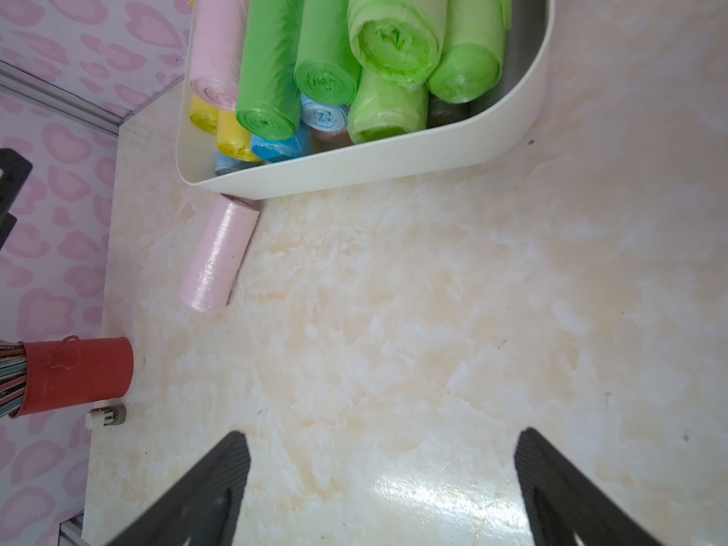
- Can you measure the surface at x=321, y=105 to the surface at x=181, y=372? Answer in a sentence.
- A straight line from the surface at x=321, y=105 to the surface at x=181, y=372 would be 38.7 centimetres long.
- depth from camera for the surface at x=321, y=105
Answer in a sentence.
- The distance between the lens and the surface at x=321, y=105 is 23.5 centimetres.
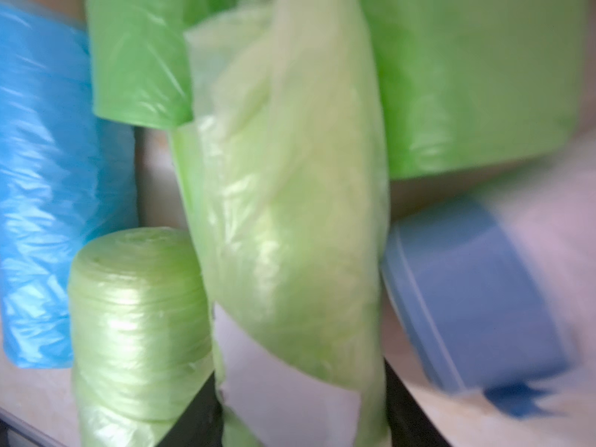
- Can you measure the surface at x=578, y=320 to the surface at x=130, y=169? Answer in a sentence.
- A straight line from the surface at x=578, y=320 to the surface at x=130, y=169 would be 13.2 centimetres long.
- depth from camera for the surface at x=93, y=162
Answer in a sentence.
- The distance between the lens and the surface at x=93, y=162 is 8.5 centimetres.
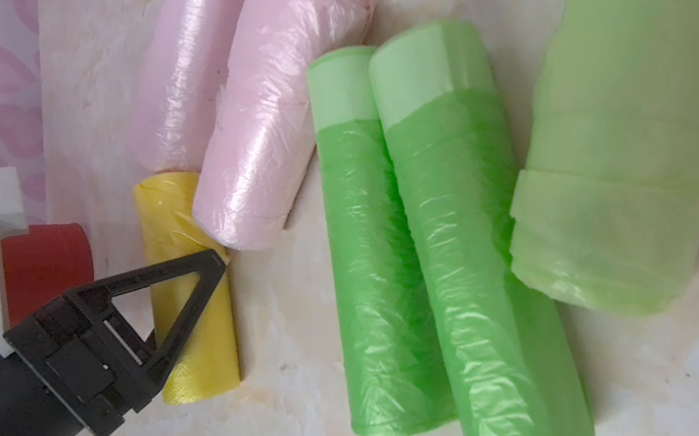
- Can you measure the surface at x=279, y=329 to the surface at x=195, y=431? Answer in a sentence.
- A straight line from the surface at x=279, y=329 to the surface at x=195, y=431 would be 13.7 centimetres long.
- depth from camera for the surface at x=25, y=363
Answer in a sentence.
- The distance between the lens and the surface at x=25, y=363 is 25.2 centimetres.
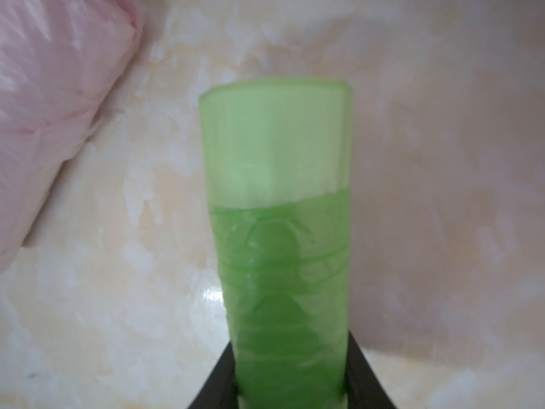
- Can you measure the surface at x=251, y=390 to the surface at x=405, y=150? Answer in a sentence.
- A straight line from the surface at x=251, y=390 to the surface at x=405, y=150 would be 9.2 centimetres long.
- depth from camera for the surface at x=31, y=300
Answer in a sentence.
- The distance between the lens and the surface at x=31, y=300 is 13.8 centimetres.
